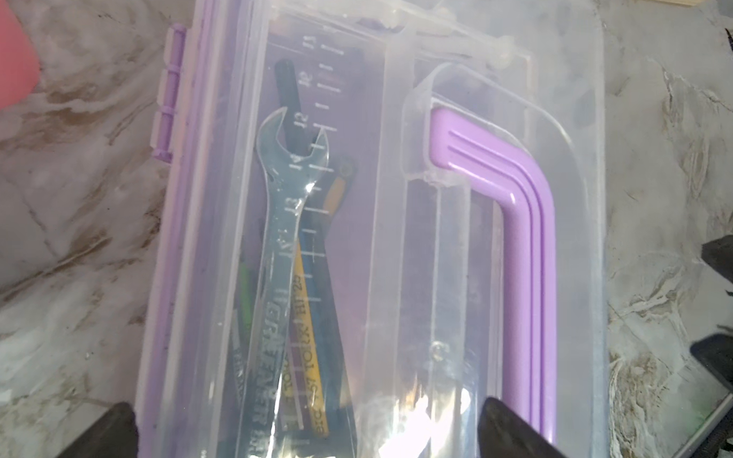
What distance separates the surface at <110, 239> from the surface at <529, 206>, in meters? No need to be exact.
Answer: From the surface at <110, 239> to the surface at <529, 206> it is 0.19 meters.
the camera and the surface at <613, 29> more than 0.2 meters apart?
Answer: yes
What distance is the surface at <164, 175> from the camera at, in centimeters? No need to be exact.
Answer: The depth of the surface at <164, 175> is 18 centimeters.
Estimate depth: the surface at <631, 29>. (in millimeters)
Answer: The depth of the surface at <631, 29> is 397 millimeters.
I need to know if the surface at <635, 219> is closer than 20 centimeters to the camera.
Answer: no
